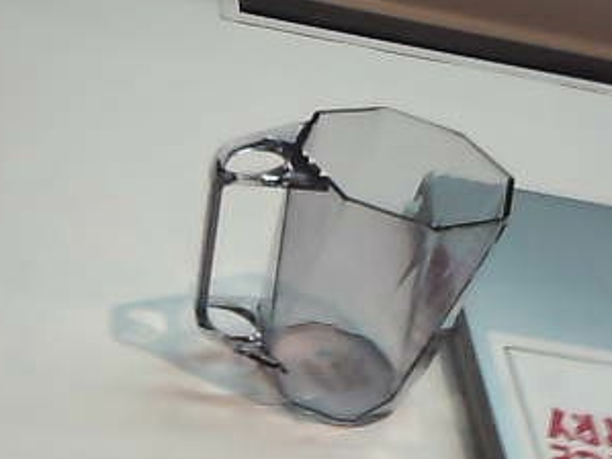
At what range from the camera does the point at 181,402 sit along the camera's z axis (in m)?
0.352

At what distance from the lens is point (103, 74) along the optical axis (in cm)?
56.0

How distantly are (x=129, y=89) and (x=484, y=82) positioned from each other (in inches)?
10.67

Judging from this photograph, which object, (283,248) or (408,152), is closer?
(283,248)

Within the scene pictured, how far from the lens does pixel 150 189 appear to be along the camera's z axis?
0.470 metres

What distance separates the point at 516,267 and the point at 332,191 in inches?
7.00

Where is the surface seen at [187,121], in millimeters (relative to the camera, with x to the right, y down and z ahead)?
(-68, -61, 537)

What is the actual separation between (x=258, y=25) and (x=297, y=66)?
0.203 ft

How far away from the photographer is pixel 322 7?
2.429ft

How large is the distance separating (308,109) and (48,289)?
0.249m

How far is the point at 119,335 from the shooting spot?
1.234 feet

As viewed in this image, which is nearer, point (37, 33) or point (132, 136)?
point (132, 136)

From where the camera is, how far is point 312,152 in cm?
33.9

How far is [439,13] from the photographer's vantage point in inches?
31.01

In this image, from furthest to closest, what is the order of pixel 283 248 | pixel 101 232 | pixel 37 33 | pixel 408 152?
1. pixel 37 33
2. pixel 101 232
3. pixel 408 152
4. pixel 283 248

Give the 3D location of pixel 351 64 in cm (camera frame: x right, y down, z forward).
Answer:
(3.1, -11.4, 66.2)

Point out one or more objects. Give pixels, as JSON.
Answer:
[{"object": "water cup", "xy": [355, 267]}]

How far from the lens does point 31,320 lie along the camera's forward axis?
1.214 feet
